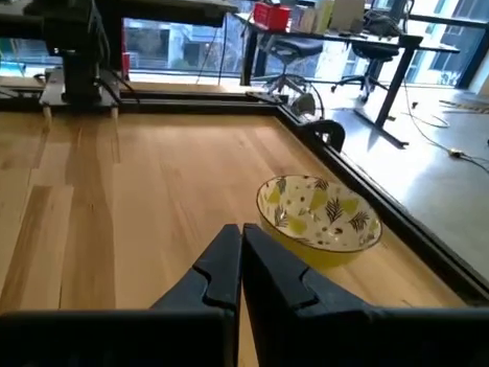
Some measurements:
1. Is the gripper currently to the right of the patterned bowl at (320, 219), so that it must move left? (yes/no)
no
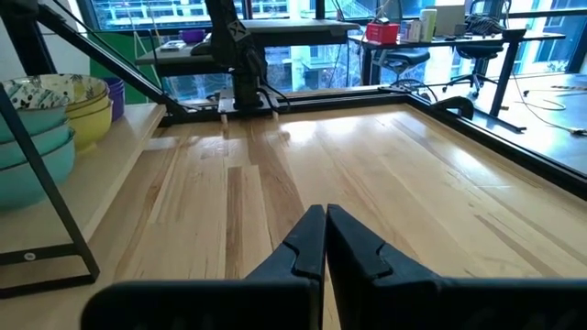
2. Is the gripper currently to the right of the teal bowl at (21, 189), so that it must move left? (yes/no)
yes
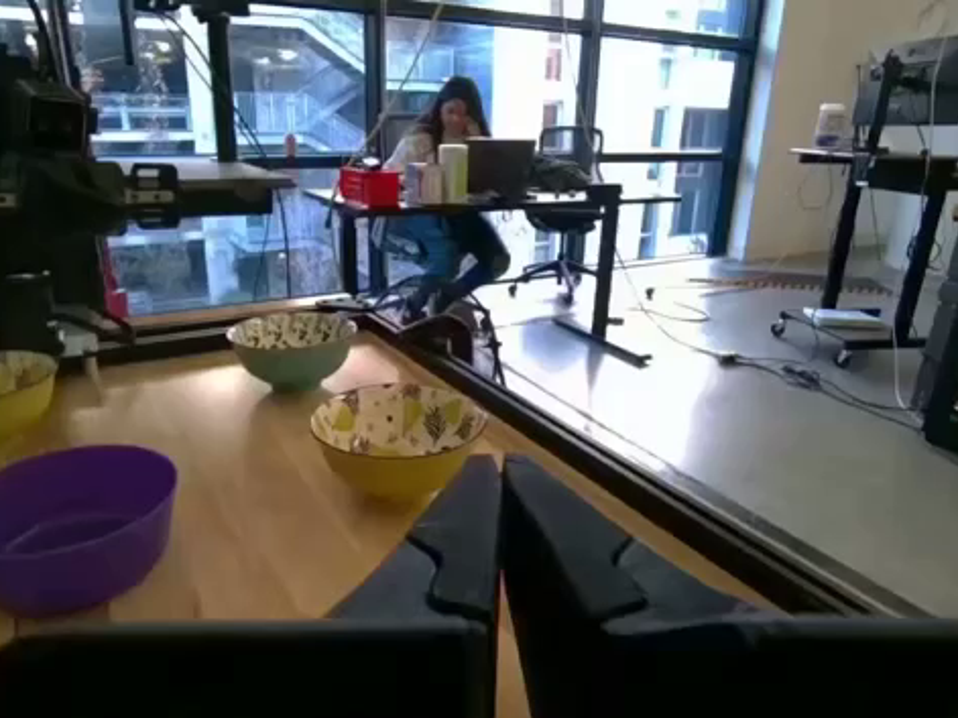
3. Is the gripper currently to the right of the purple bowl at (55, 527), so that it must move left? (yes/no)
yes
